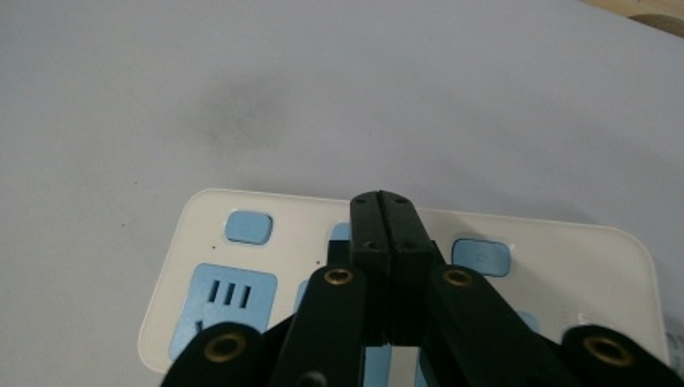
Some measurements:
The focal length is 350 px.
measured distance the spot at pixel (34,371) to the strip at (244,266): 12 centimeters
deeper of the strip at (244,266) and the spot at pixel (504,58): The spot at pixel (504,58)
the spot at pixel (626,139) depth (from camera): 15 centimeters
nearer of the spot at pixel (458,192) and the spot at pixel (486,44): The spot at pixel (458,192)
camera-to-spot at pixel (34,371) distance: 16 centimeters
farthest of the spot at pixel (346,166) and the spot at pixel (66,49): The spot at pixel (66,49)
